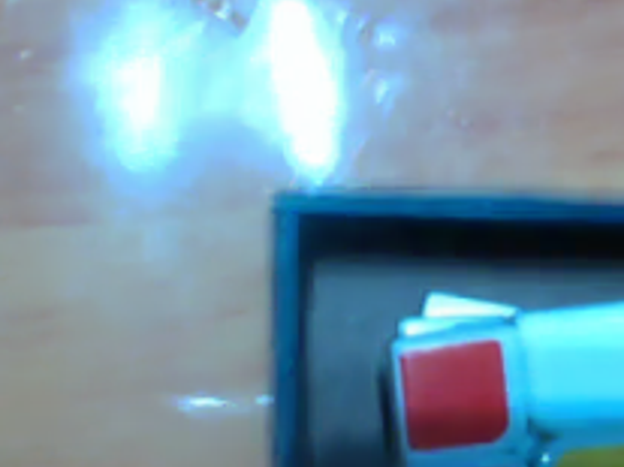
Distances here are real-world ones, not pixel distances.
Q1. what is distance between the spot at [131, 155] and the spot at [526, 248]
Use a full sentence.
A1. In the real scene, the spot at [131, 155] and the spot at [526, 248] are separated by 8.4 cm, point to point.

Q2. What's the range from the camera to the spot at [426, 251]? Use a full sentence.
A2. The camera's distance to the spot at [426, 251] comes out to 28.2 cm.

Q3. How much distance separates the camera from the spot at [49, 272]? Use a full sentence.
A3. The estimated depth of the spot at [49, 272] from the camera is 28.6 cm.

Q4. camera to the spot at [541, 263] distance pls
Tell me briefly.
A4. The spot at [541, 263] sits 28.2 cm from the camera.

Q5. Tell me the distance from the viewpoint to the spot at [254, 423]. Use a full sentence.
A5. The camera is separated from the spot at [254, 423] by 28.6 cm.

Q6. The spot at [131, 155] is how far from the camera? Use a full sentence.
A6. Looking through the camera, the spot at [131, 155] is about 28.6 cm away.

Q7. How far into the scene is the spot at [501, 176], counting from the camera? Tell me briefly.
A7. The spot at [501, 176] sits 28.6 cm from the camera.

